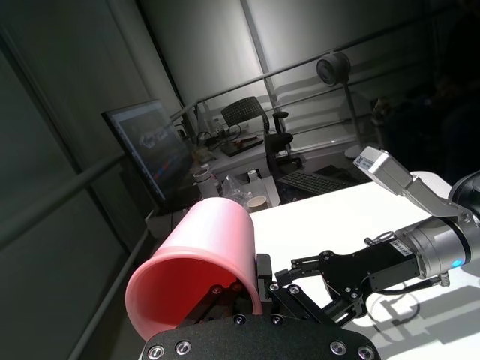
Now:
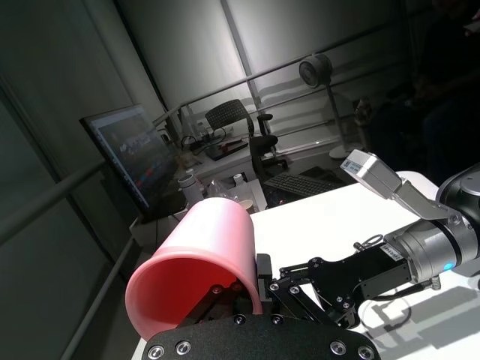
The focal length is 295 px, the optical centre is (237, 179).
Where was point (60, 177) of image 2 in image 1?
[81, 168]
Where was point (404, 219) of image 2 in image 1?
[416, 216]
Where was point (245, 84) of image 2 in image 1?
[262, 81]
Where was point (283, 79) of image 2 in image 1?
[299, 77]
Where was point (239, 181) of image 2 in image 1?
[253, 177]
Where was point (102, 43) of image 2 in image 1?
[122, 40]
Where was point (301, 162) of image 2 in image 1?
[315, 160]
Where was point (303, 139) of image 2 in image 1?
[318, 138]
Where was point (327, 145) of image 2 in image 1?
[343, 144]
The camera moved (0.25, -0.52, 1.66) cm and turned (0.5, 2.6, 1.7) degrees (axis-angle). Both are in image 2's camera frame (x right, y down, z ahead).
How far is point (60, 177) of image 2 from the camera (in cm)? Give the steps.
Match in image 1: (81, 168)
Lens distortion: small
With the camera's turn undone = (81, 168) rotated by (-0.5, -2.6, -1.7) degrees = (63, 175)
Parallax in x = 63 - 60 = 3 px, too small to triangulate
Estimated depth ≈ 123.9 cm
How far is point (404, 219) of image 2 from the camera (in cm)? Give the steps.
Match in image 1: (416, 216)
Lens distortion: small
With the camera's turn undone = (416, 216) rotated by (-0.5, -2.6, -1.7) degrees = (399, 213)
Parallax in y = 213 - 219 = -6 px, too small to triangulate
Estimated depth ≈ 54.3 cm
